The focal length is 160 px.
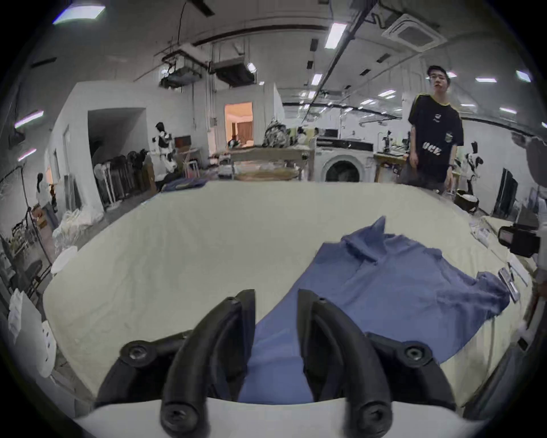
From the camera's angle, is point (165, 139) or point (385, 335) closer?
point (385, 335)

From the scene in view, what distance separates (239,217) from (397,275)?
1.660 ft

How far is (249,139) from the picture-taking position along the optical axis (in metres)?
5.811

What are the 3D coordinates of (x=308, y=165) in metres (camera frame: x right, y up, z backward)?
(0.354, 0.541, -1.559)

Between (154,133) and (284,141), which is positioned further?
(154,133)

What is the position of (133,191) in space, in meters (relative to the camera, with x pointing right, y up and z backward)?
(-3.965, 0.791, -3.426)

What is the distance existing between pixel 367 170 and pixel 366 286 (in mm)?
1427

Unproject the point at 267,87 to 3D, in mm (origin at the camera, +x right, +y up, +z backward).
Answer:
(-252, 4925, -4777)

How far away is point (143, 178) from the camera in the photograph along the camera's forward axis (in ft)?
11.060

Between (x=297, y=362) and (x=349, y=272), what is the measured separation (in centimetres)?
22.0

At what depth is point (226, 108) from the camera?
5.298 metres

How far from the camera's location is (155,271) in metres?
0.312

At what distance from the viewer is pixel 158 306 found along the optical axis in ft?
0.771

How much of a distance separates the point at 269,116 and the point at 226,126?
1781mm

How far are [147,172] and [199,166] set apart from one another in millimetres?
1889

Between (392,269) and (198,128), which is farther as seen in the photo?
(198,128)

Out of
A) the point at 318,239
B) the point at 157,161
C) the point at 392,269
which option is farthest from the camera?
the point at 157,161

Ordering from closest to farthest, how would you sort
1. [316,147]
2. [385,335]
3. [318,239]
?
1. [385,335]
2. [318,239]
3. [316,147]

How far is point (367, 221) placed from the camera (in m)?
0.514

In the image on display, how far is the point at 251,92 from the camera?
15.975ft

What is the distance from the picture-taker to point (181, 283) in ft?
0.964

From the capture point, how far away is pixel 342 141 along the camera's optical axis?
1263 millimetres

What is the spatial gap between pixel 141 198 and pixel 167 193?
3062mm
